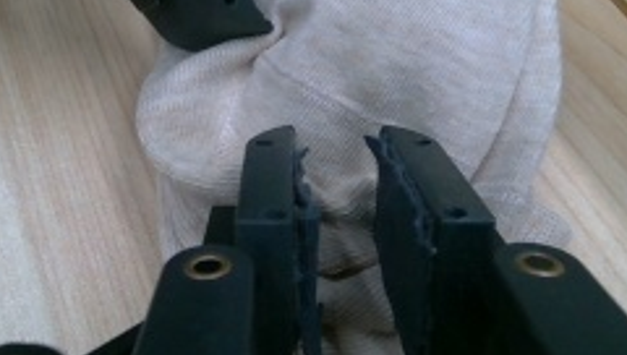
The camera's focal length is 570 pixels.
estimated depth of the spot at (340, 285) (cm) = 9.5
closest between the spot at (442, 291) and the spot at (202, 90) = spot at (442, 291)
d(the spot at (340, 285), the spot at (202, 90)) (cm) = 4.2
